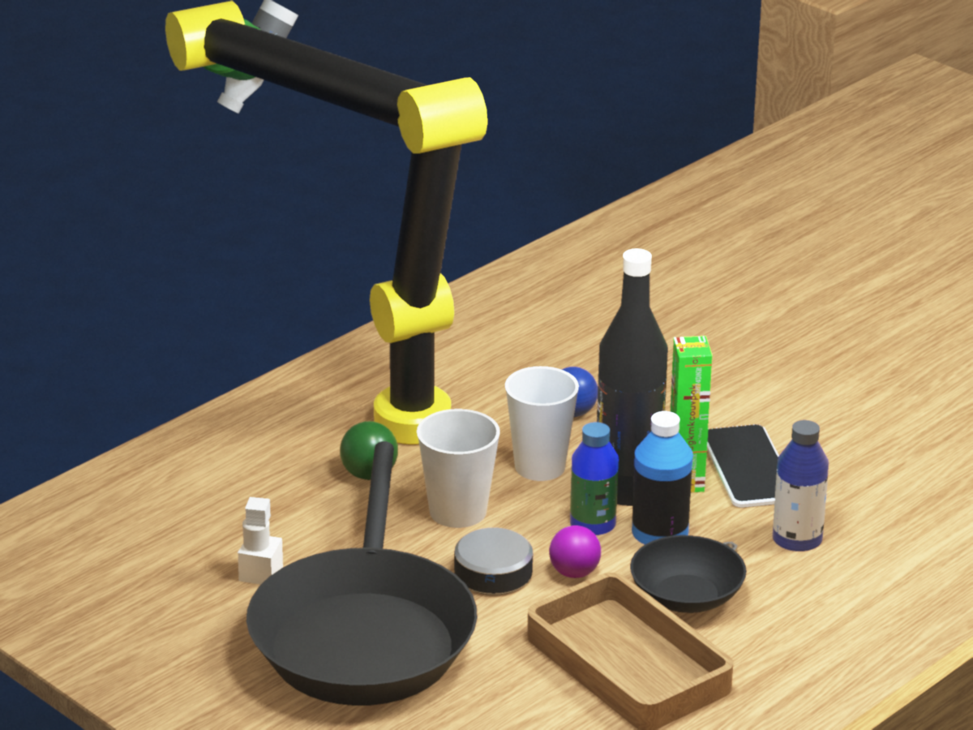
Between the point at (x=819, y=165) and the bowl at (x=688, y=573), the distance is three feet.
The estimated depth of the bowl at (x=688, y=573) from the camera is ten feet.
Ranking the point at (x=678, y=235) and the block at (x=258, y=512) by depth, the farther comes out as the point at (x=678, y=235).
